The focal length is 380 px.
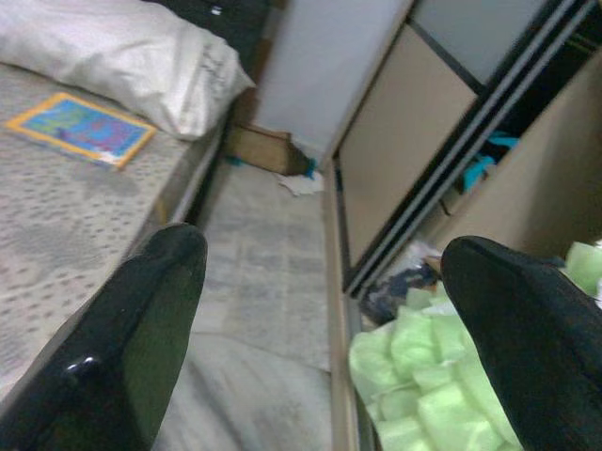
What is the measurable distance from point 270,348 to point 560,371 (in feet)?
3.419

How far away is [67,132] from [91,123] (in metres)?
0.059

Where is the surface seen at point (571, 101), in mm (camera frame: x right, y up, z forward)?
(553, 266, 816)

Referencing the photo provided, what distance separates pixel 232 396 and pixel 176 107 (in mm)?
663

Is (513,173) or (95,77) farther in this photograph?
(513,173)

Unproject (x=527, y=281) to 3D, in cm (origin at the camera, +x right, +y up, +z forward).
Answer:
(4.1, -1.0, 7.2)

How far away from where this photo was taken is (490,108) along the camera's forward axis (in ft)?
2.664

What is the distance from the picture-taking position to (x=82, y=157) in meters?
0.659

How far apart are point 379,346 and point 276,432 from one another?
0.320 meters

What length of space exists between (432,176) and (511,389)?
35.22 inches

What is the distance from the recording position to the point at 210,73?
0.847 metres

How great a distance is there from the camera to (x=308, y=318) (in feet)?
3.853

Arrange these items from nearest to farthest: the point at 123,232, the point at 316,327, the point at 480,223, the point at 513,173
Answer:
1. the point at 123,232
2. the point at 513,173
3. the point at 480,223
4. the point at 316,327

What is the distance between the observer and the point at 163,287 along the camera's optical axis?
69 millimetres

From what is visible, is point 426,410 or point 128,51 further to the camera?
point 128,51

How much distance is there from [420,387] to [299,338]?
0.497 metres

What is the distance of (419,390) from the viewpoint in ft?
2.218

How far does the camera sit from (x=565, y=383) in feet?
0.203

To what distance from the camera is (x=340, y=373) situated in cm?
102.6

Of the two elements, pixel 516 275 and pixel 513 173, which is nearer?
pixel 516 275

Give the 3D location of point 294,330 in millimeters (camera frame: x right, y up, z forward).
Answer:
(-40, -302, 1123)

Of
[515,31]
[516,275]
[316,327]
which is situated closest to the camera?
[516,275]

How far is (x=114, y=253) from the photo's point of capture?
1.777 ft
